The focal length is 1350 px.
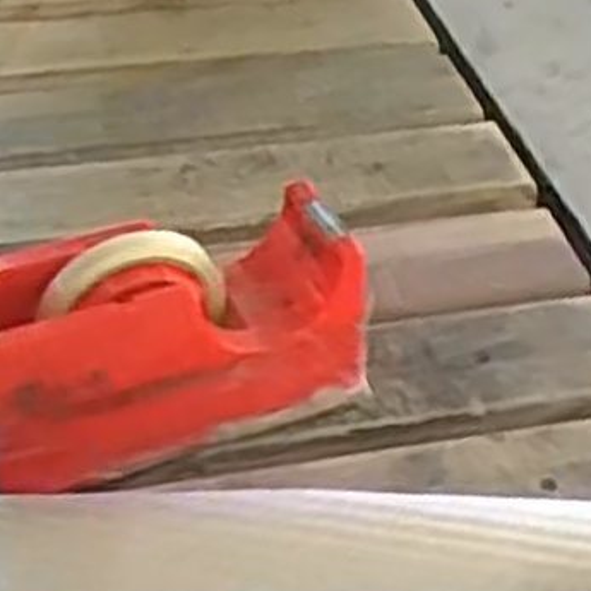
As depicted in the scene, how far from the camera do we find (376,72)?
103.3cm

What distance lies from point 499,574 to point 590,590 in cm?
4.2

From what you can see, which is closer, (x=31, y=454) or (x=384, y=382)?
(x=31, y=454)

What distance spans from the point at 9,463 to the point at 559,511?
0.264 metres

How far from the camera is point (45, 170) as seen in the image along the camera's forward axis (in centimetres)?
91.2

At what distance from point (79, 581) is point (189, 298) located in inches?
5.76

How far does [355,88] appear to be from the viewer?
1009mm

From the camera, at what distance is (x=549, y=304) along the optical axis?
821mm

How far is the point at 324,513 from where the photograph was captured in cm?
62.2

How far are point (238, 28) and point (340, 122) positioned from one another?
0.480ft

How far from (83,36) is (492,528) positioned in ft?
1.940

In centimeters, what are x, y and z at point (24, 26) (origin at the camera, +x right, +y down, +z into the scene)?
(-20.8, -20.7, 105.7)

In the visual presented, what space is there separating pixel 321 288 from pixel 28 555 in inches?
7.95

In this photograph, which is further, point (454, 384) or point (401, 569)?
point (454, 384)

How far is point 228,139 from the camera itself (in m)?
0.951

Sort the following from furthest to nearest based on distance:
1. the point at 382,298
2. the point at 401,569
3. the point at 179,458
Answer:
the point at 382,298
the point at 179,458
the point at 401,569

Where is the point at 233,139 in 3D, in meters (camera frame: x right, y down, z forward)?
(-0.043, -0.109, 0.952)

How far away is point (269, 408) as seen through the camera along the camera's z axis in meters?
0.715

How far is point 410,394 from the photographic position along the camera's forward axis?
75.1 centimetres

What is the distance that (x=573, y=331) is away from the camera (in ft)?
2.627

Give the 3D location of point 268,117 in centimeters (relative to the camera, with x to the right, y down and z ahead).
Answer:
(-1.9, -12.6, 96.7)

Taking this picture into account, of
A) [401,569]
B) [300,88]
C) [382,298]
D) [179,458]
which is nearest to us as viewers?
[401,569]

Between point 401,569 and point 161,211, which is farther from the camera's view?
point 161,211
